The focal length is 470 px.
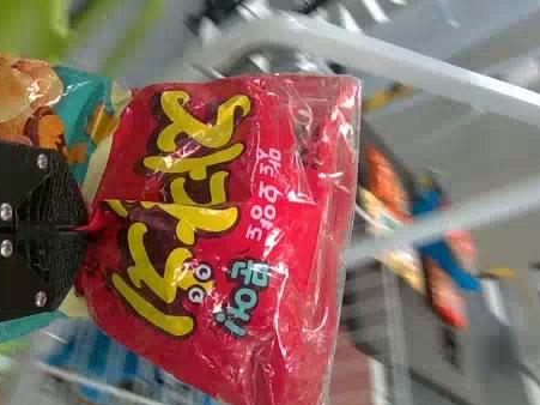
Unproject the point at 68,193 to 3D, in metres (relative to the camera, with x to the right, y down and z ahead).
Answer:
(-0.068, -0.003, 0.157)

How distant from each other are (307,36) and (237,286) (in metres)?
0.174

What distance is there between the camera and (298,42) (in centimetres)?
28.5

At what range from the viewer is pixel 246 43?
0.289 meters

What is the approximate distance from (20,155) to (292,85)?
132 mm

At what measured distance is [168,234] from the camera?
6.76 inches

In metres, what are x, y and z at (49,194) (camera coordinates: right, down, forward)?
(-0.071, -0.003, 0.148)

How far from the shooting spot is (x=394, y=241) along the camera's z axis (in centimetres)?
43.9

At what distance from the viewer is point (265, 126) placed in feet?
0.680

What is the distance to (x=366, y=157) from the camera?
1.267 m

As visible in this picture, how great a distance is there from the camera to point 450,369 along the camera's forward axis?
1.278m

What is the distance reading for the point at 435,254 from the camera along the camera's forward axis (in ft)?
4.546

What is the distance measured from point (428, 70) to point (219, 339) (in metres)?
0.218

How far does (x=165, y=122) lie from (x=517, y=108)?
0.234 meters

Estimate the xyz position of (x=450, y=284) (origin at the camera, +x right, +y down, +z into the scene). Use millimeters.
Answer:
(536, 246, 1418)

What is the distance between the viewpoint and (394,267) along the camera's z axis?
44.62 inches
